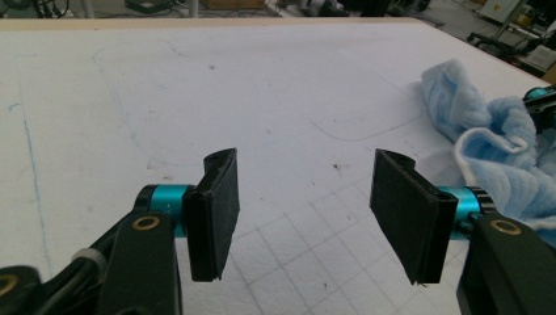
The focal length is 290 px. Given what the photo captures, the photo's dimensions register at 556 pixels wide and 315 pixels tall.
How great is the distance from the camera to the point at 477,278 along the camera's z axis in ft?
0.22

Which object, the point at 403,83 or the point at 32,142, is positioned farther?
the point at 403,83

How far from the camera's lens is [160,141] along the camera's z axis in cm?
18.9

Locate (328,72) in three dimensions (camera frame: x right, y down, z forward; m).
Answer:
(0.056, -0.095, 0.319)

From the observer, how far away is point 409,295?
0.15 meters

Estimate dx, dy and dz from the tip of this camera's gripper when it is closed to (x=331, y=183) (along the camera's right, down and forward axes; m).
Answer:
(0.026, 0.010, 0.081)

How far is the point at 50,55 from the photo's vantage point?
233mm

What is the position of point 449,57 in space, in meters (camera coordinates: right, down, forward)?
(0.279, -0.164, 0.461)

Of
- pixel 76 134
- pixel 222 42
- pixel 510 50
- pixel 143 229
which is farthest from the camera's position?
pixel 510 50

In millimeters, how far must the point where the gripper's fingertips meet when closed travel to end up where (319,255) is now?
62

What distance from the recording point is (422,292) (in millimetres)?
151

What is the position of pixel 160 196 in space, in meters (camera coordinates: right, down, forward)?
(-0.032, 0.011, 0.078)

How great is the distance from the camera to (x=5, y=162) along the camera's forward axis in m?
0.15

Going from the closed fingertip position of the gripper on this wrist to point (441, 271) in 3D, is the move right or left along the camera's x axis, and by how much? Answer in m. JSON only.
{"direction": "right", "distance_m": 0.032}

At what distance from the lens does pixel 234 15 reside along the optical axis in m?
2.12

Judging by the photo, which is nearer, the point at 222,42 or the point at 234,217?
the point at 234,217

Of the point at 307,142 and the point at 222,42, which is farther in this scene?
the point at 222,42

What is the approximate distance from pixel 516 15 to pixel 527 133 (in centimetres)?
414.7

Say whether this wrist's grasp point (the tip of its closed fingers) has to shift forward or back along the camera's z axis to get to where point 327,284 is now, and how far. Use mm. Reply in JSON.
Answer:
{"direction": "forward", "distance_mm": 29}

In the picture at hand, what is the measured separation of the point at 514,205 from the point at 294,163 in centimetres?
15.2

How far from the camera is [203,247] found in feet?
0.24

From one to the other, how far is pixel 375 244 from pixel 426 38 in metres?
0.48

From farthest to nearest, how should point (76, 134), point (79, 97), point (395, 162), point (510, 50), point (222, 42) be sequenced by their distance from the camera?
point (510, 50) > point (222, 42) > point (79, 97) > point (76, 134) > point (395, 162)

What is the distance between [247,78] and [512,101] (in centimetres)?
23.1

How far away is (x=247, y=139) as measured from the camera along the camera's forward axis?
0.683ft

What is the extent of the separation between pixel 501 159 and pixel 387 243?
128 mm

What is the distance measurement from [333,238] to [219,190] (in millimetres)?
104
